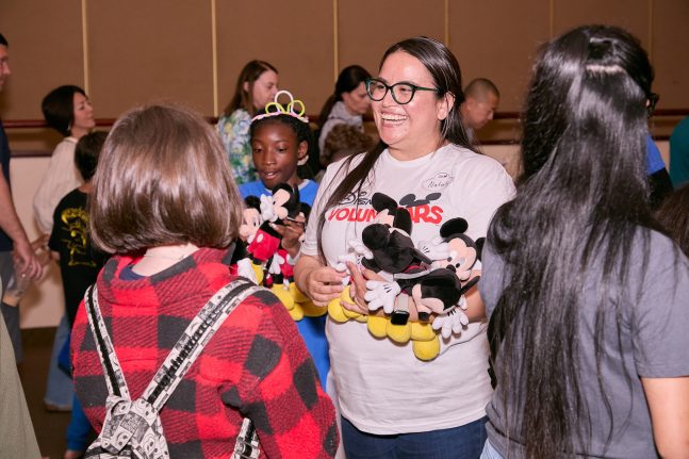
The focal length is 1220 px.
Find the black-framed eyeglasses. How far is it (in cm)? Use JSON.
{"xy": [395, 89], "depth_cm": 224.4}
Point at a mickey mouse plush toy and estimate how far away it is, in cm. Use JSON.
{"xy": [272, 242], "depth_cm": 251.0}
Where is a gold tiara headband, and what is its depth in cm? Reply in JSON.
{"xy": [283, 110], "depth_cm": 280.8}
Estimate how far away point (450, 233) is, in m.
2.130
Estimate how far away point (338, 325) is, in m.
2.256
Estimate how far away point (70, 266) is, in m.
3.210
